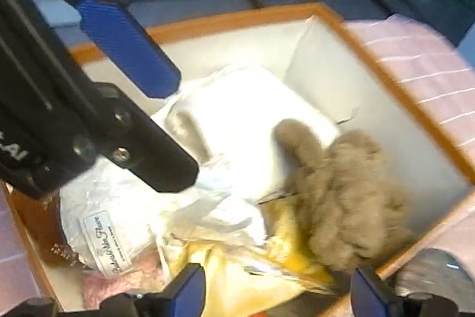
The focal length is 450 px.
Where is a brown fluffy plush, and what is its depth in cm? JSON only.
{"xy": [351, 217], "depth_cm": 24.4}
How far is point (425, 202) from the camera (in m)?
0.34
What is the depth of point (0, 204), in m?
0.28
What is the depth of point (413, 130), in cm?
33.5
